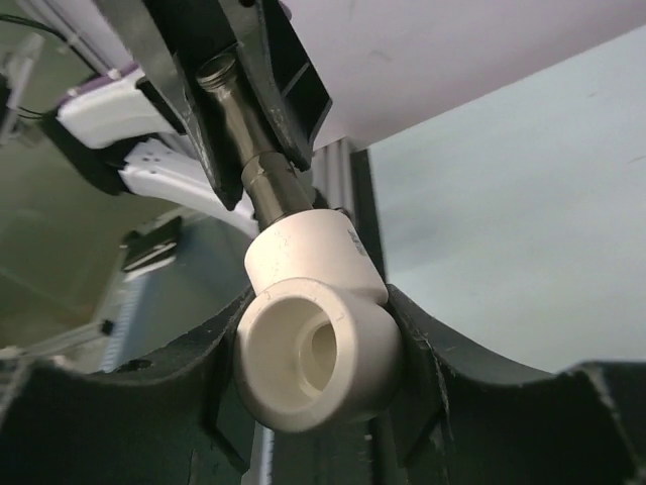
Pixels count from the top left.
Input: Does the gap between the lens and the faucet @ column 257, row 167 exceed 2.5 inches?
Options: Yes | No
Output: Yes
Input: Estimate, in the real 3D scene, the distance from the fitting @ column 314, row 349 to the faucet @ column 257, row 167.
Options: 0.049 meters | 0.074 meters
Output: 0.074 meters
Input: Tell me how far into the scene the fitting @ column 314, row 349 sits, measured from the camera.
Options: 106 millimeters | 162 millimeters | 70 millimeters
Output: 106 millimeters
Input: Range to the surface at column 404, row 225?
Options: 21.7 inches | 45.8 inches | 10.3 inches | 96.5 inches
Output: 21.7 inches
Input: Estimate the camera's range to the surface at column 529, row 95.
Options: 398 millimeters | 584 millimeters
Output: 584 millimeters
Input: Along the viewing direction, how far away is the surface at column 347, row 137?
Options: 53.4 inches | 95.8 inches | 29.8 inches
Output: 29.8 inches
